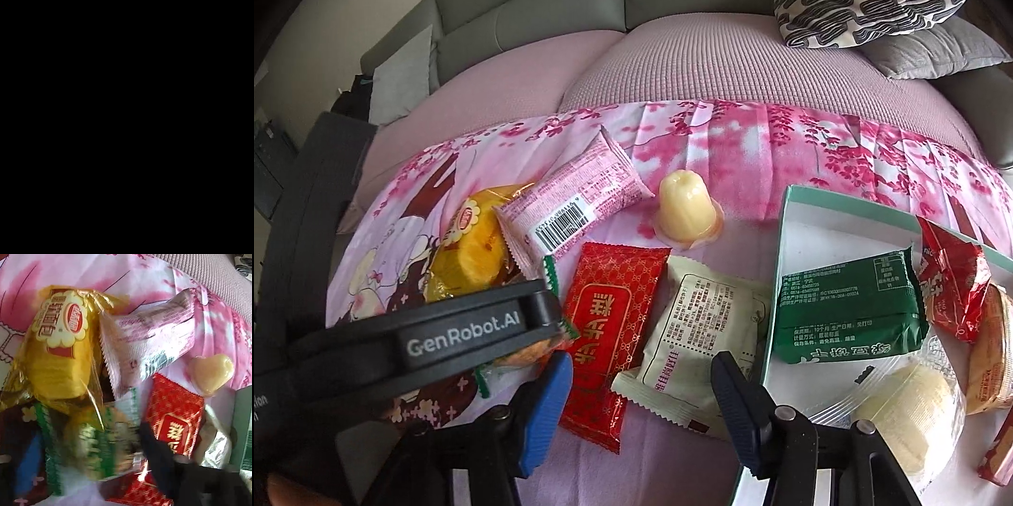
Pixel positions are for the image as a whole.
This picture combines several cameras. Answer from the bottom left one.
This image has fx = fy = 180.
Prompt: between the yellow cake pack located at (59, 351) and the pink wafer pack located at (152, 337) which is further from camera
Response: pink wafer pack

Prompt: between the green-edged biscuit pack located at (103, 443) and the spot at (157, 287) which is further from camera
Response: spot at (157, 287)

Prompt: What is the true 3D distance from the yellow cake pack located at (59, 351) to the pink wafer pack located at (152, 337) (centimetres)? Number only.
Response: 6.2

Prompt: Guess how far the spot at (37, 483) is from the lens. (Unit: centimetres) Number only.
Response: 9.9

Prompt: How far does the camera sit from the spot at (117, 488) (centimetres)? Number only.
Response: 11.9

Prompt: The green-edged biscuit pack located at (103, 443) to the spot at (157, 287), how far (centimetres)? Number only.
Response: 18.3

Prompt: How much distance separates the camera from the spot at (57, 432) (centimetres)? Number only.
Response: 9.8

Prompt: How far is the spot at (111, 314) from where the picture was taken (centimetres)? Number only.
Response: 11.4

